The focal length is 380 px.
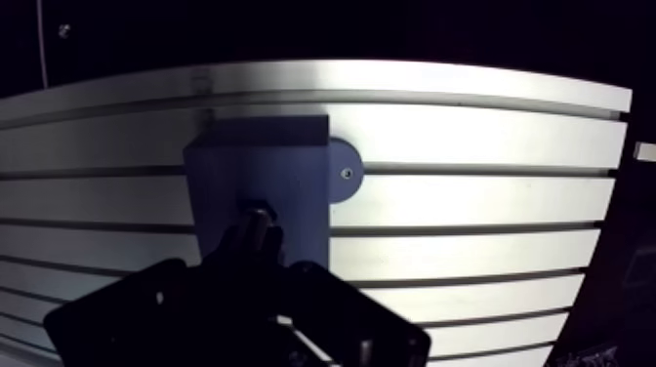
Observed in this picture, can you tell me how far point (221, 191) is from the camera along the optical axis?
188 millimetres

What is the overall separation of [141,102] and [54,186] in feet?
0.402

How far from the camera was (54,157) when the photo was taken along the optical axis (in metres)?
0.257

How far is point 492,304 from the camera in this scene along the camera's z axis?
305 mm

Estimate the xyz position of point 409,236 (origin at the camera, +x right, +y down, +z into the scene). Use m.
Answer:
(0.065, 0.033, 0.278)

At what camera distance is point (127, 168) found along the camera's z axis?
0.268m

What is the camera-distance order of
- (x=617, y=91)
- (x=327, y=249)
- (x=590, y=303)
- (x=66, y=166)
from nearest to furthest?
(x=327, y=249) → (x=617, y=91) → (x=66, y=166) → (x=590, y=303)

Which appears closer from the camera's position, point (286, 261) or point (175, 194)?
point (286, 261)

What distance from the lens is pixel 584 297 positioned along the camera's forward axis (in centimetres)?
144.3

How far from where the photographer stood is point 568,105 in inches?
9.27

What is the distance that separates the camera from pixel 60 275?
0.311 metres

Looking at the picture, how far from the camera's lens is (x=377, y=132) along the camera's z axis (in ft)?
0.802

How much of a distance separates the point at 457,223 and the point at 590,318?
1.892 metres

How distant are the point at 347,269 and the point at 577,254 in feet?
0.703

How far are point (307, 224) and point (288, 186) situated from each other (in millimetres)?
23

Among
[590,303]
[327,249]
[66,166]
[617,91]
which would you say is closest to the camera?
[327,249]

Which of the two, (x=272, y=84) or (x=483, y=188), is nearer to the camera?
(x=272, y=84)

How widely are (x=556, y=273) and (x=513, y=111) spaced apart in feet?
0.558

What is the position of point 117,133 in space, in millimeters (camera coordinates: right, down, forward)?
(-155, -46, 249)

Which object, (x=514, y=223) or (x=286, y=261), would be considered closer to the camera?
(x=286, y=261)

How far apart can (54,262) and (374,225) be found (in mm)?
316

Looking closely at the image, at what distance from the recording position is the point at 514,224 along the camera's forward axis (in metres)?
0.276

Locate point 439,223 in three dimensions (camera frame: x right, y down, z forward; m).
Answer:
(0.087, 0.022, 0.271)
